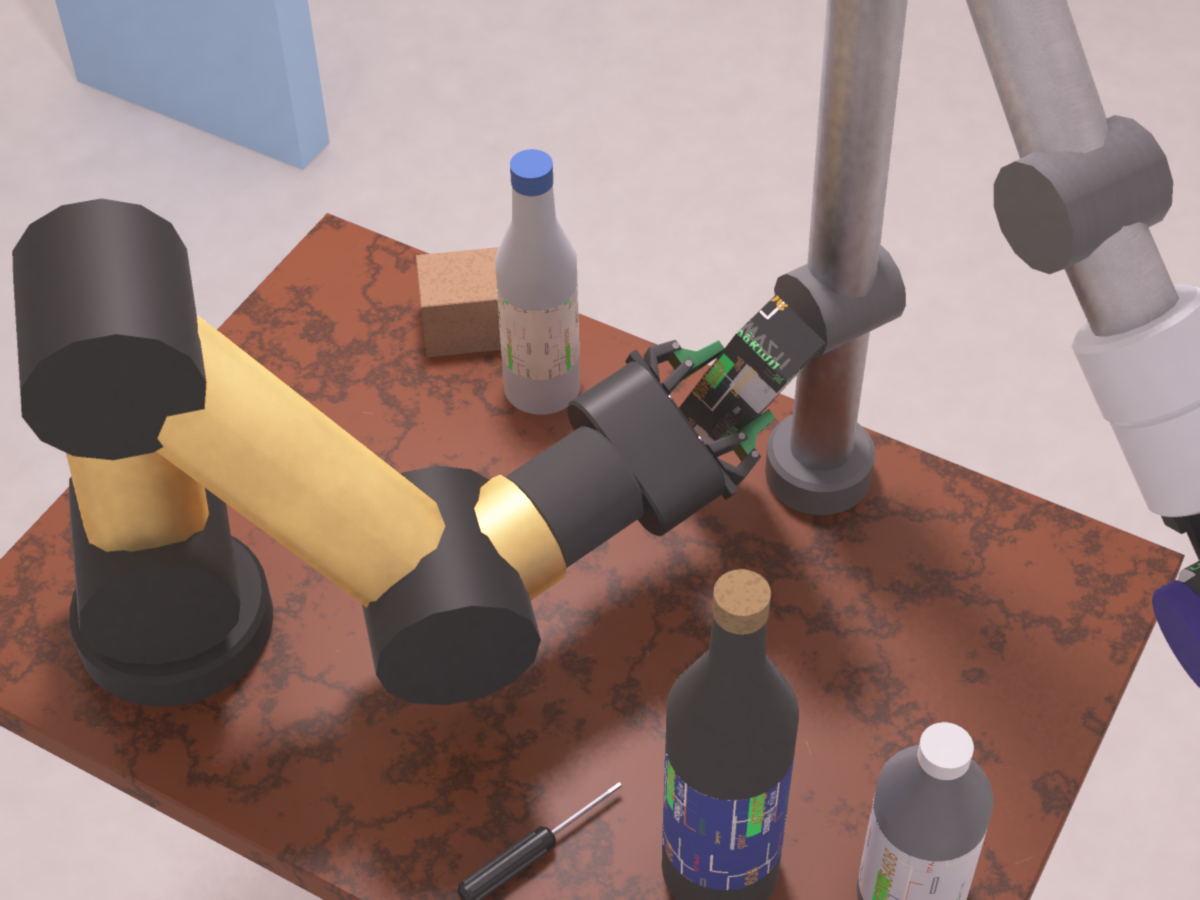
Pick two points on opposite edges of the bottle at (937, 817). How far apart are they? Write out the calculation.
Physical span ≈ 6.7 cm
Opposite edges: (872, 805), (987, 827)
Span in pixels = √((987 − 872)² + (827 − 805)²) = 117 px
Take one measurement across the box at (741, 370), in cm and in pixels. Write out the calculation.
Physical span ≈ 4.6 cm
Opposite edges: (721, 352), (773, 399)
Span in pixels = √((773 − 721)² + (399 − 352)²) = 70 px
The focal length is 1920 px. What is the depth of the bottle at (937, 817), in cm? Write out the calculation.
Distance from the camera = focal length × physical span ÷ span in pixels = 1920 × 6.7 ÷ 117 = 109.9 cm
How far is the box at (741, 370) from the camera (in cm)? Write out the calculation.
Distance from the camera = focal length × physical span ÷ span in pixels = 1920 × 4.6 ÷ 70 = 126.2 cm
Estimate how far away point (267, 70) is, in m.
2.927
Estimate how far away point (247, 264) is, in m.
2.926
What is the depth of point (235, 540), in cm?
137.2
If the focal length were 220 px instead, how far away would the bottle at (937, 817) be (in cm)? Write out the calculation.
Distance from the camera = focal length × physical span ÷ span in pixels = 220 × 6.7 ÷ 117 = 12.6 cm
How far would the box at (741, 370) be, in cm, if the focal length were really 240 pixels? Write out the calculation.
Distance from the camera = focal length × physical span ÷ span in pixels = 240 × 4.6 ÷ 70 = 15.8 cm
